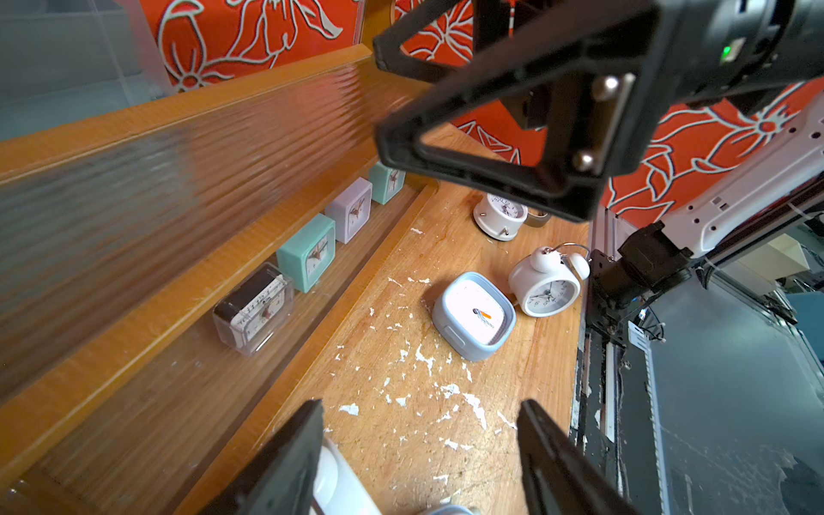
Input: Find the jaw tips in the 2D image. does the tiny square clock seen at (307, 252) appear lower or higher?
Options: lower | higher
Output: higher
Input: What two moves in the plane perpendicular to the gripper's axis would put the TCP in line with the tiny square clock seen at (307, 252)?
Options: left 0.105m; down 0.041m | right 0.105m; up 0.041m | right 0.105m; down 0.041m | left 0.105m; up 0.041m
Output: left 0.105m; down 0.041m
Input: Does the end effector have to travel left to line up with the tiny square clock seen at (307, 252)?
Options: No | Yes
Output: Yes
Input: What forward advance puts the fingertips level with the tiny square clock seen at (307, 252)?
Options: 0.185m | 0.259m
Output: 0.185m
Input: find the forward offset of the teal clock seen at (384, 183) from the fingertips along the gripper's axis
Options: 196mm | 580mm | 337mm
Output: 337mm
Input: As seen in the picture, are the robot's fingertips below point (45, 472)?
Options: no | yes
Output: no
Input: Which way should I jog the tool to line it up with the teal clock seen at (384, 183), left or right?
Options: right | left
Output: left
